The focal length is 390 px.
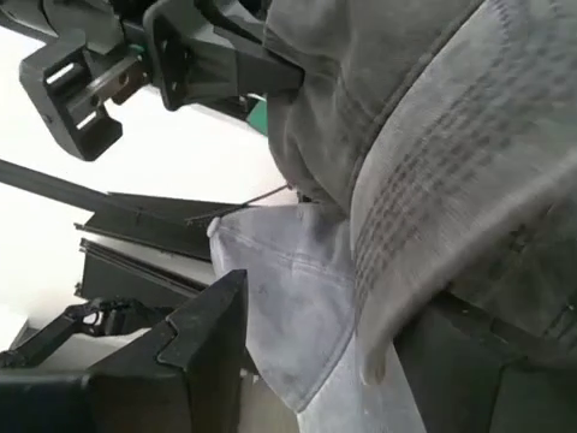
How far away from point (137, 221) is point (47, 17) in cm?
58.0

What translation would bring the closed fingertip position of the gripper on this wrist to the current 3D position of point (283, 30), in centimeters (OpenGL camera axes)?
(-1.2, 10.8, -7.7)

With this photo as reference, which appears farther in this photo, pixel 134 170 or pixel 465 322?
pixel 134 170

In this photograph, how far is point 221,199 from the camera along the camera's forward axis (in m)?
3.89

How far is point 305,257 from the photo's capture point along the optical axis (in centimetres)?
24.6

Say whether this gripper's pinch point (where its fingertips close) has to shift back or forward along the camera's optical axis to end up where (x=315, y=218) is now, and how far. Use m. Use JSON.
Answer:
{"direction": "forward", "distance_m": 0.142}

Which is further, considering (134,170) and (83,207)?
(134,170)

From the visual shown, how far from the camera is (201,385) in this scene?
6.4 centimetres

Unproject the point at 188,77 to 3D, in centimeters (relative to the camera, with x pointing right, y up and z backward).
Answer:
(-5.9, 8.1, -22.6)

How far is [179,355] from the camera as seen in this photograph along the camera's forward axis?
60mm

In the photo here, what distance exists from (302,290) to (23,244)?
3575mm

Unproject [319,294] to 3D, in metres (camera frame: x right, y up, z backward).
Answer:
(0.018, -0.047, -0.234)

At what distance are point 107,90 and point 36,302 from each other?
3.69 metres

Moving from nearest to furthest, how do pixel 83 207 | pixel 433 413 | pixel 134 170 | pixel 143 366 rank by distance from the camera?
pixel 143 366 < pixel 433 413 < pixel 83 207 < pixel 134 170

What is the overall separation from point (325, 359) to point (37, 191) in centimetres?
71.3

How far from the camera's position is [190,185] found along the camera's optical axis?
3.82 meters

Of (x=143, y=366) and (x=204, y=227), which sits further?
(x=204, y=227)

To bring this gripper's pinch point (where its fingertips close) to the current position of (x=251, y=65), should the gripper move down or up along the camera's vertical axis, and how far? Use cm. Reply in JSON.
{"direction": "up", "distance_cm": 10.0}

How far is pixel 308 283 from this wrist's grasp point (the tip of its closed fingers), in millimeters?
133

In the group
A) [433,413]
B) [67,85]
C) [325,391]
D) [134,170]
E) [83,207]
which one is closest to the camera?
[433,413]

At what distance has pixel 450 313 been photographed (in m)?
0.08

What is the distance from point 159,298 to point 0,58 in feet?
8.14

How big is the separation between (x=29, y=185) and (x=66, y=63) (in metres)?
0.66

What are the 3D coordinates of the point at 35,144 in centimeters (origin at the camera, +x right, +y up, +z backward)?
(-222.8, 62.9, -335.9)

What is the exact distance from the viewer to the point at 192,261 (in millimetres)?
3428

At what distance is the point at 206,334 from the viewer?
6.8 cm

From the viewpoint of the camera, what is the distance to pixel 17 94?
3.33 m
